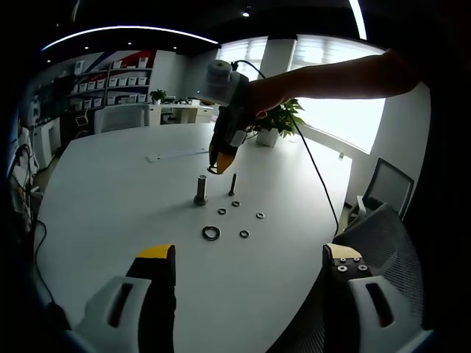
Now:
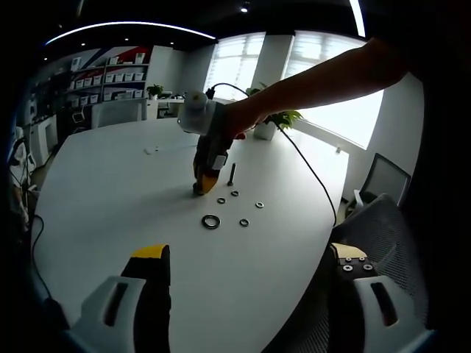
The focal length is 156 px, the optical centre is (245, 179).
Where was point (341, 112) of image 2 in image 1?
[344, 116]
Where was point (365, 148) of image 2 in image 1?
[368, 152]
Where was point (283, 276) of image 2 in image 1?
[281, 288]
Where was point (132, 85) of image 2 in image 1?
[135, 90]
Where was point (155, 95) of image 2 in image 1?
[158, 100]
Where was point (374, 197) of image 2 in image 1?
[376, 205]
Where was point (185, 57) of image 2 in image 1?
[188, 62]
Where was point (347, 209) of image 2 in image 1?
[350, 214]
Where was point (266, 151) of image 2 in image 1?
[268, 159]
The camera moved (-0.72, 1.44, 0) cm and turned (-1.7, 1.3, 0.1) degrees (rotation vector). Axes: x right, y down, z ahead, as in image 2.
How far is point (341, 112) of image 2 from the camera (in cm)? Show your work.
Same point in image 1: (344, 116)
Lens distortion: too large to triangulate
Depth ≈ 196.2 cm
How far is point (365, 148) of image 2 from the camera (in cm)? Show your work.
Same point in image 1: (368, 152)
Lens distortion: too large to triangulate
Depth ≈ 184.3 cm
